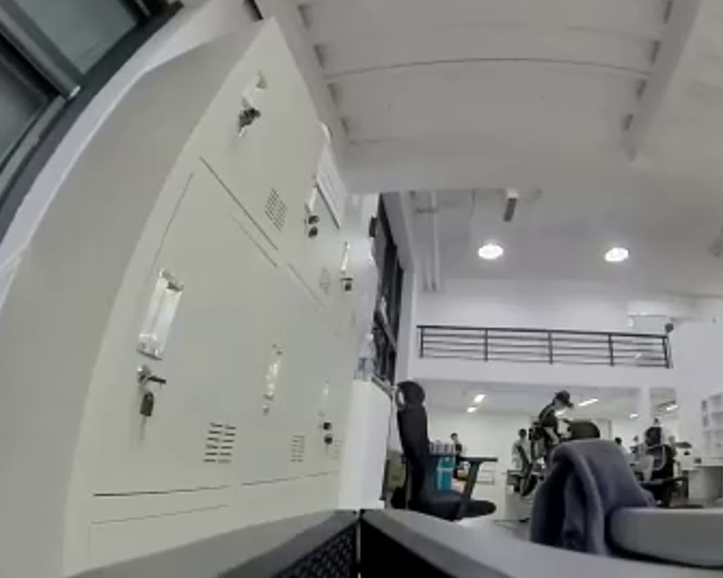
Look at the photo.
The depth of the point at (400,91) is 183.2 cm.
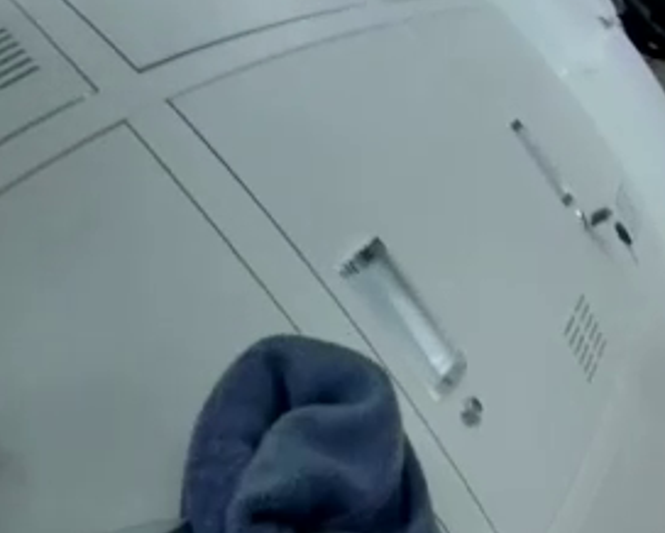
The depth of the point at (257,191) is 21.8 cm.
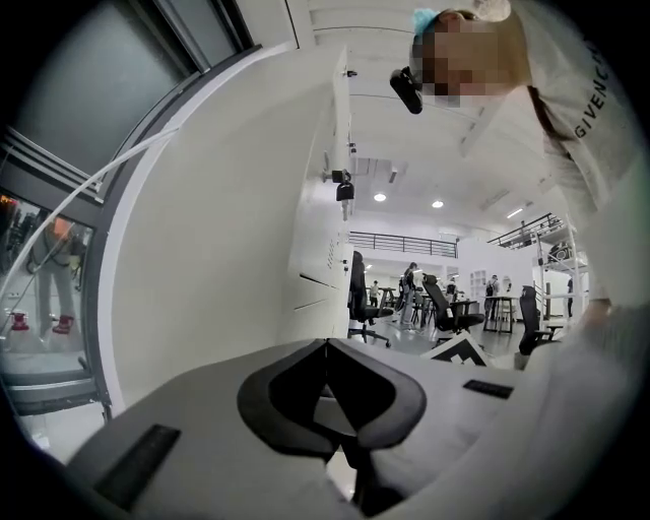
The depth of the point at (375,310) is 175.9 cm.
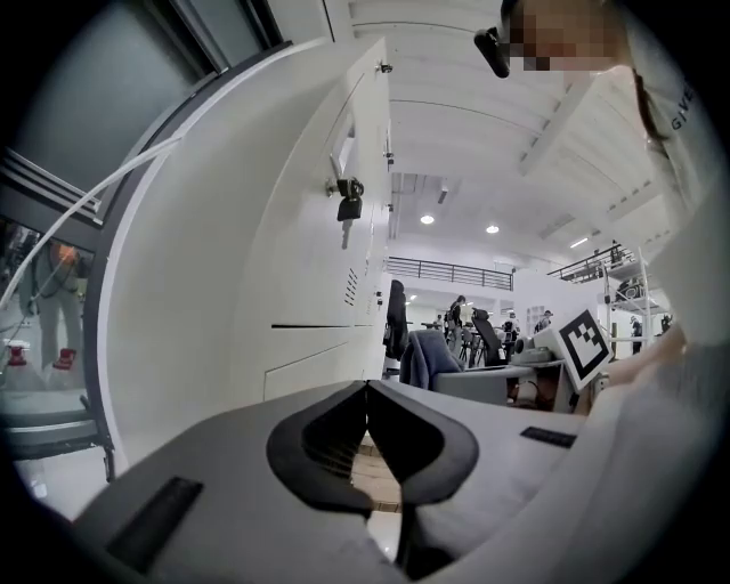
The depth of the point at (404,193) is 470.9 cm.
